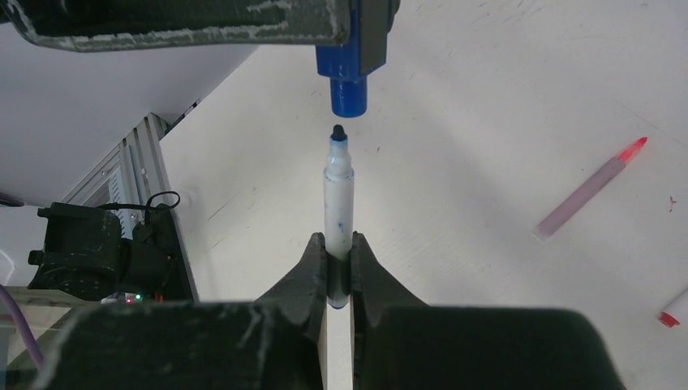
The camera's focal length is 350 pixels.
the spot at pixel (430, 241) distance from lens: 0.31 m
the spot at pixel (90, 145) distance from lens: 0.61 m
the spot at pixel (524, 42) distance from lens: 0.33 m
